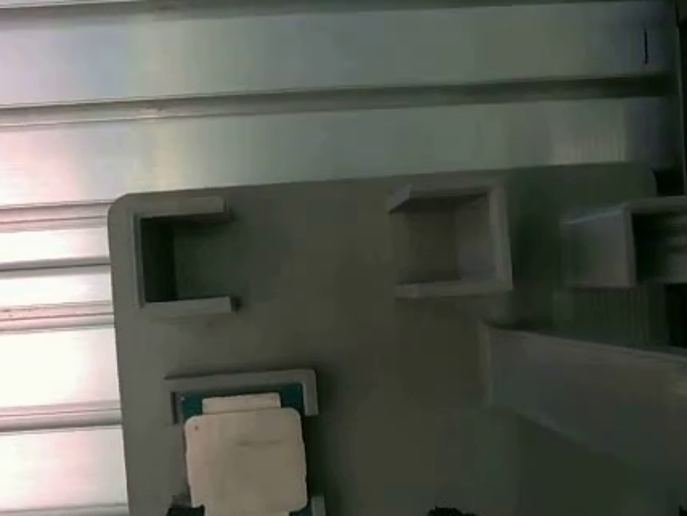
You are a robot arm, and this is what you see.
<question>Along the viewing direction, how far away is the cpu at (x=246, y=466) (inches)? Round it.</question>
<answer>9 inches.</answer>
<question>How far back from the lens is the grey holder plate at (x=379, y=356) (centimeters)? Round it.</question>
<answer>25 centimeters.</answer>
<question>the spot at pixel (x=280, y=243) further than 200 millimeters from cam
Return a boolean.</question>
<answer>True</answer>
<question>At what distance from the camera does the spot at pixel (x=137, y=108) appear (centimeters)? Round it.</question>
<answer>25 centimeters.</answer>
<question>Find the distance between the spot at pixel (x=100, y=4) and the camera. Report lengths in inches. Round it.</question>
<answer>10 inches.</answer>
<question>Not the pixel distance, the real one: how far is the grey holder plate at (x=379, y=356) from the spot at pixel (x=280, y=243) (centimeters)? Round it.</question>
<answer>6 centimeters.</answer>
